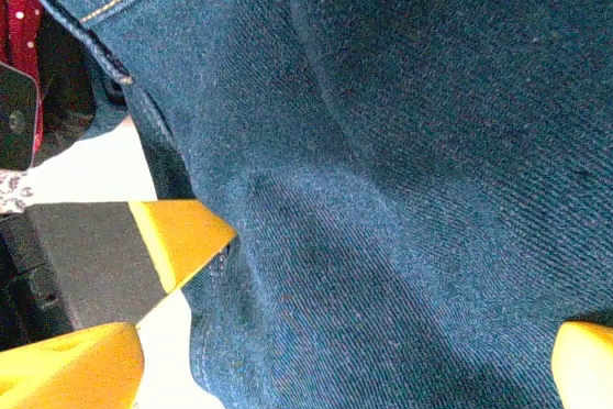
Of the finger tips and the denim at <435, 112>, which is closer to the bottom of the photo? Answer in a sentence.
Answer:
The finger tips are nearer the bottom of the photo than the denim at <435, 112>.
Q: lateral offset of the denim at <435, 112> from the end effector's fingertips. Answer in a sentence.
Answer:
The lateral move that lines the hand up with the denim at <435, 112> is 17mm to the right.
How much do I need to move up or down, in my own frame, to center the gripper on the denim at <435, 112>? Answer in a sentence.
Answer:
In the gripper frame, the vertical correction needed to align with the denim at <435, 112> is 45mm up.
